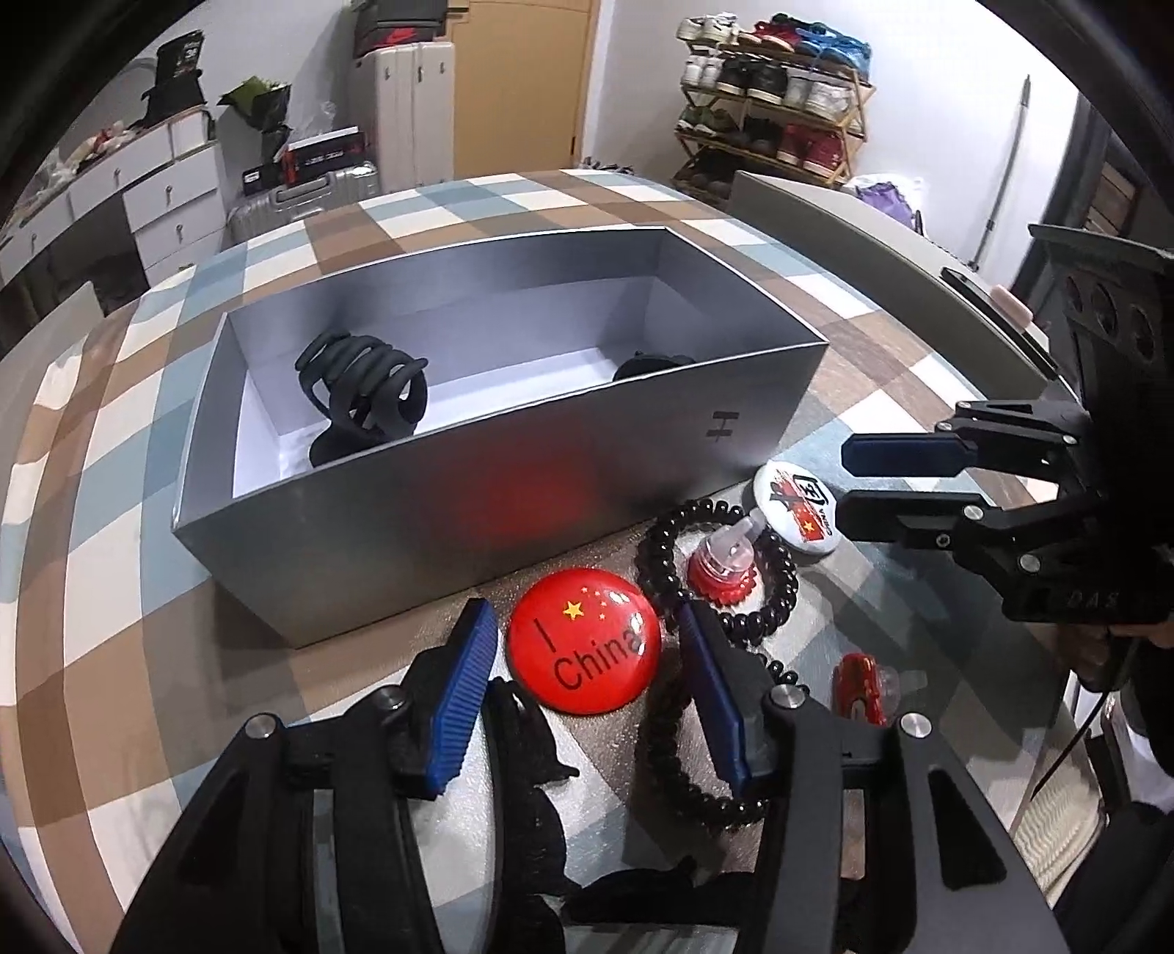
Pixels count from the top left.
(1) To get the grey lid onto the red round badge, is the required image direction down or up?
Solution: Down.
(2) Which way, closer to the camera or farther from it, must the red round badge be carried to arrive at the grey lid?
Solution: Farther.
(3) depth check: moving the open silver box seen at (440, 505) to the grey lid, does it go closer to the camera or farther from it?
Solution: Farther.
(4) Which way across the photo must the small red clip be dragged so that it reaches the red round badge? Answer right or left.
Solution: Left.
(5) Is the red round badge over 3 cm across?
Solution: Yes.
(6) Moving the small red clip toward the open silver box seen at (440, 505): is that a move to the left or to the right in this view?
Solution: Left.
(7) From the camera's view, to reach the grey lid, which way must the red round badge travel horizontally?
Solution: Right.
